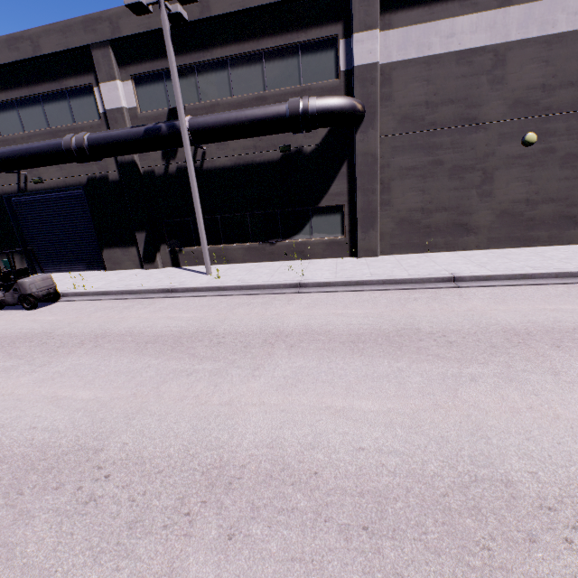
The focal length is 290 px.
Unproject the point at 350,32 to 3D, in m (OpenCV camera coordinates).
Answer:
(2.35, -9.73, 10.98)

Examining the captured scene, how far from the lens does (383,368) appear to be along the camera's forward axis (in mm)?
5227

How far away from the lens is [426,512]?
2.83 meters

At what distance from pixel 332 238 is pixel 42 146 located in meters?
13.6

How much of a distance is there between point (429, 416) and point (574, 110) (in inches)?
534

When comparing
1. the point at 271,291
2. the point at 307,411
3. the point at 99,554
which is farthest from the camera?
the point at 271,291

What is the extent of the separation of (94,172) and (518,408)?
18127 millimetres

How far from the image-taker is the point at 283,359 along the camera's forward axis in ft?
19.1

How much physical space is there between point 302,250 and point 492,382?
33.3ft

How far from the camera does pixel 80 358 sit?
6.66 meters

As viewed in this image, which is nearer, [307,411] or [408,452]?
[408,452]

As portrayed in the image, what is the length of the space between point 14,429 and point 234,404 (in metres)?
3.45

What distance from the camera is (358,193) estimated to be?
1242 cm

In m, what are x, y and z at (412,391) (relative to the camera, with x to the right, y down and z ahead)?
(1.94, 1.61, 4.55)

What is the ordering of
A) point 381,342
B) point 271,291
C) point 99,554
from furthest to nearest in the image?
1. point 271,291
2. point 381,342
3. point 99,554

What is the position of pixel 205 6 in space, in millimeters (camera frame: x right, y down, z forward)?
(-3256, -11002, 11266)

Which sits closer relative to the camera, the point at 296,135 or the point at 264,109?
the point at 264,109

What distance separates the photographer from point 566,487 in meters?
2.94

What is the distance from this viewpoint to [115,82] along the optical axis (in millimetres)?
12711

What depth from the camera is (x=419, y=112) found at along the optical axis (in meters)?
11.4

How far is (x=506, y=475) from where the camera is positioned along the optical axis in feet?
10.2

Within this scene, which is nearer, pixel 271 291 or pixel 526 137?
pixel 271 291

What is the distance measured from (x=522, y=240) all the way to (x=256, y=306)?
1152 centimetres
